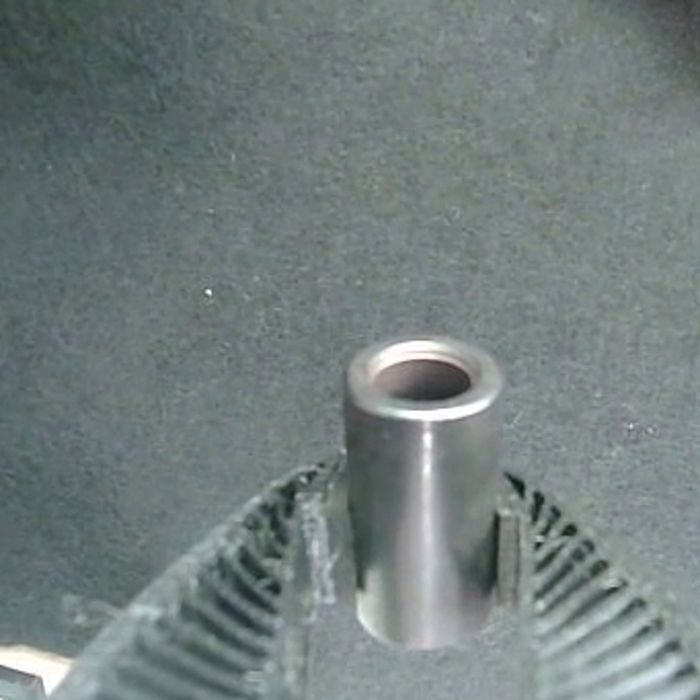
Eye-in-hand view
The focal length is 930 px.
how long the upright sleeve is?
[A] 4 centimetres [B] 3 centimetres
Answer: A
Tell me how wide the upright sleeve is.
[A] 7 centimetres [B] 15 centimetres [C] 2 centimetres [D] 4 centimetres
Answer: C
